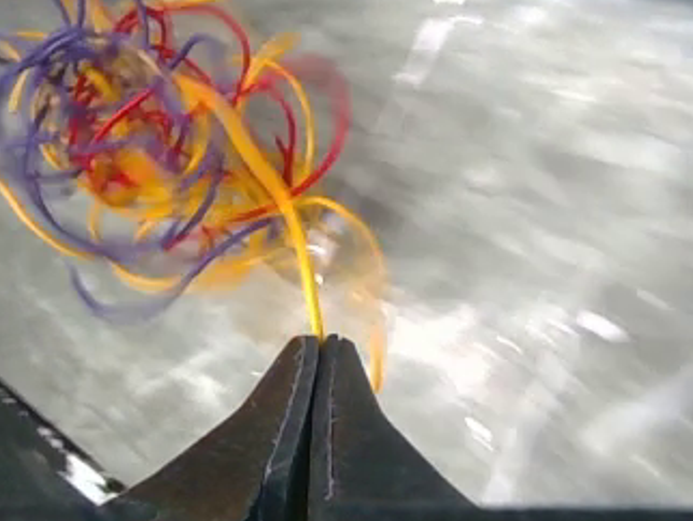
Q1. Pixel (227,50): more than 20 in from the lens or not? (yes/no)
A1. No

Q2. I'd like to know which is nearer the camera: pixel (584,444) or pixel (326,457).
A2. Pixel (326,457)

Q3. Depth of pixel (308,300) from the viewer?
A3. Around 10.3 in

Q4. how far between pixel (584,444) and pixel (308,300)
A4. Around 3.6 in

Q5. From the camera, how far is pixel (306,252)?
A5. Around 10.5 in

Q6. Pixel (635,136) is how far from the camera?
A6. Around 9.0 in

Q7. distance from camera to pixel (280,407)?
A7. Around 4.2 in

